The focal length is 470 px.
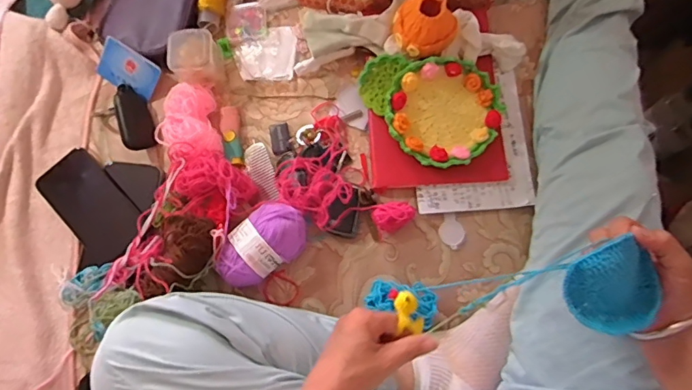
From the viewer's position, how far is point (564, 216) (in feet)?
1.841

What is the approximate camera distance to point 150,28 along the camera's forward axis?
65.4 centimetres

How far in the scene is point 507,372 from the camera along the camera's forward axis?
52.9cm

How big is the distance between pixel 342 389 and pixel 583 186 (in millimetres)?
366

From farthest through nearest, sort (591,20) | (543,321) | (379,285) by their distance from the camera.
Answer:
(591,20), (379,285), (543,321)

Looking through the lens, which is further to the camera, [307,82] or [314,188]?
[307,82]

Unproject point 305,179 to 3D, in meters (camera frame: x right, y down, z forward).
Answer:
(-0.051, -0.019, 0.598)

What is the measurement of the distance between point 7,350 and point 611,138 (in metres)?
0.754

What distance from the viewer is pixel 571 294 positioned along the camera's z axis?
0.408 metres

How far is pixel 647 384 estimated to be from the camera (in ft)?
1.506

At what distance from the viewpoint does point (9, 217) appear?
1.968 feet

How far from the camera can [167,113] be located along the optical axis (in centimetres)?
60.6

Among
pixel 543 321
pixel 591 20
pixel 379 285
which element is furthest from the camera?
pixel 591 20

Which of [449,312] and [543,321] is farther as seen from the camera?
[449,312]

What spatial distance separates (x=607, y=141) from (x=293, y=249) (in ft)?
1.284

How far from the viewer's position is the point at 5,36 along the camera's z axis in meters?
0.631

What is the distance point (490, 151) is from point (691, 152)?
28.56 inches

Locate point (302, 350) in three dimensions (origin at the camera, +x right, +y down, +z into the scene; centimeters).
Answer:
(-4.5, 16.0, 48.7)

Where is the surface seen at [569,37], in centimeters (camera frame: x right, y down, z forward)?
(30.8, -21.7, 65.0)

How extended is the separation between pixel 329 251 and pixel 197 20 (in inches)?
14.29

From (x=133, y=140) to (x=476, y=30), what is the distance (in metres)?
0.479

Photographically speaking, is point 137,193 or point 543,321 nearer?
point 543,321

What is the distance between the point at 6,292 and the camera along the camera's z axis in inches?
22.68
